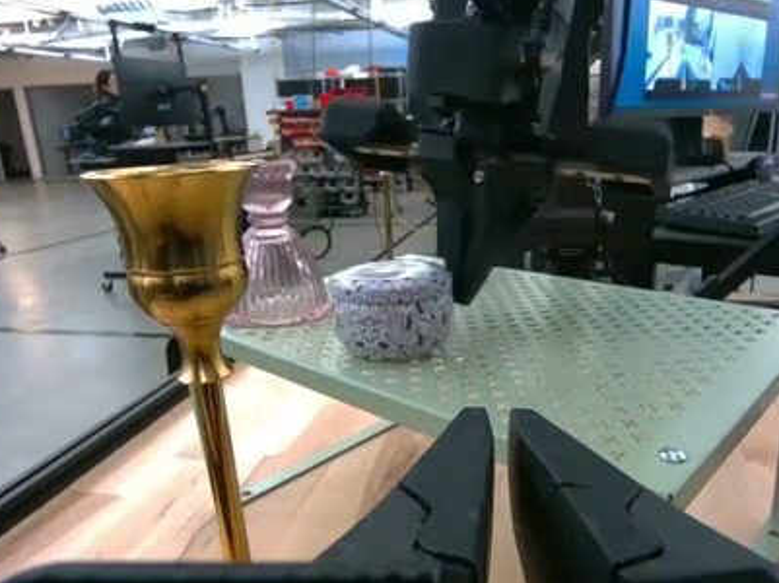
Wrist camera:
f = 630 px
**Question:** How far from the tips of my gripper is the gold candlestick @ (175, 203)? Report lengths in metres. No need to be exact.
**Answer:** roughly 0.08 metres

